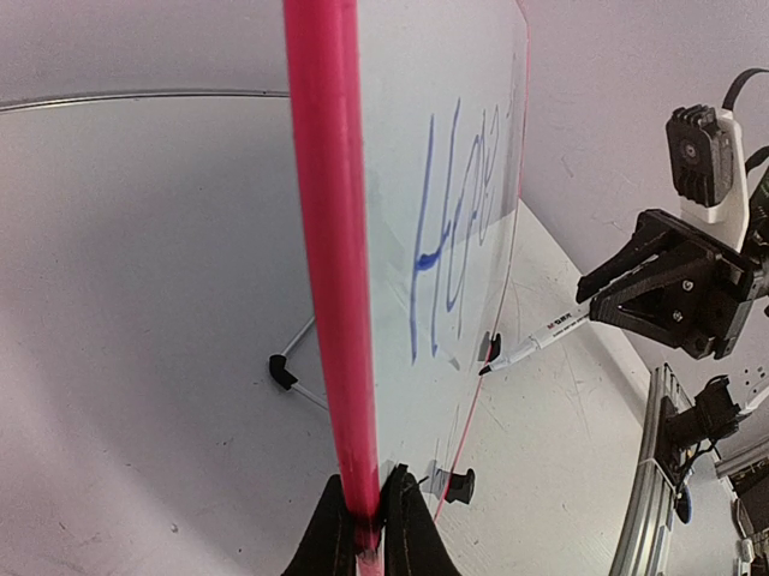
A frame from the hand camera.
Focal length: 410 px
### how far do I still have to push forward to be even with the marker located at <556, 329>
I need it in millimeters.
111 millimeters

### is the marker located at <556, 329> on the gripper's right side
Yes

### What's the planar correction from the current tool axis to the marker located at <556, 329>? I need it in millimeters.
Right by 97 millimeters / down by 24 millimeters

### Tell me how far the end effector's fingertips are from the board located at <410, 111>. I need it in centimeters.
8.5 centimeters

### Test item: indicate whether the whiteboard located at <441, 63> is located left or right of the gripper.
Right

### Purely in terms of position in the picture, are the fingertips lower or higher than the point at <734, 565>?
Higher

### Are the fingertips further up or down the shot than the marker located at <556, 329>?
Down

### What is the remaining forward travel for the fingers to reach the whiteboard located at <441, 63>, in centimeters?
1.7 centimeters

